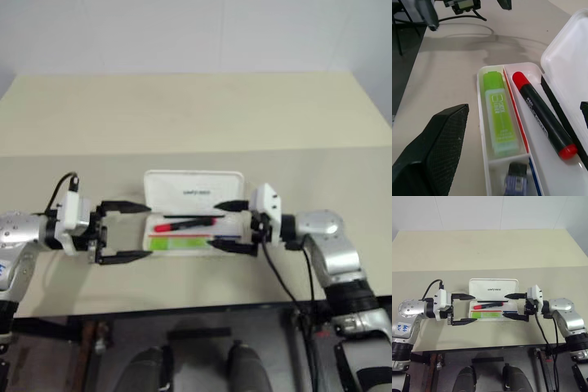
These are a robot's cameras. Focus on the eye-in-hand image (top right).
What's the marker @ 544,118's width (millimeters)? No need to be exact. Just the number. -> 18
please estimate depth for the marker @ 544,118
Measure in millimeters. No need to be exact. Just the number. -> 176
